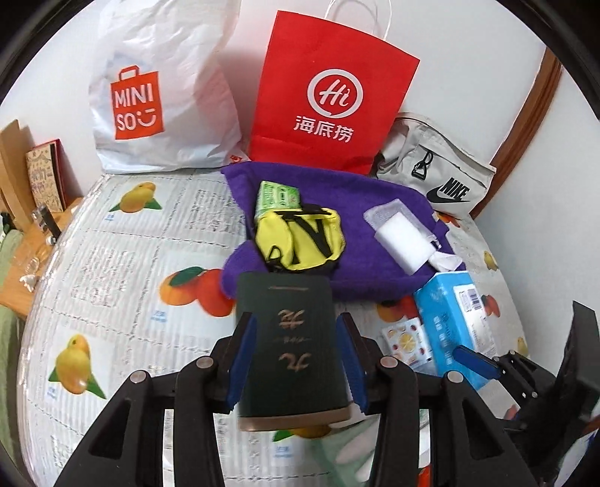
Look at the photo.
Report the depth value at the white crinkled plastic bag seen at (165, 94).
7.3 inches.
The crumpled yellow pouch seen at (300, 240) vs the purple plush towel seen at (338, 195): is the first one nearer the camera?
Yes.
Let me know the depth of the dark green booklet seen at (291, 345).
6.0 inches.
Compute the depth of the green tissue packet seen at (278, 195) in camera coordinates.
11.3 inches.
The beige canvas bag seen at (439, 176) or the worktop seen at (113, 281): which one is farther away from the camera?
The beige canvas bag.
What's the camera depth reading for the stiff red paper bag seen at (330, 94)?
11.0 inches.
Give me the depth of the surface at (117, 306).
7.2 inches.
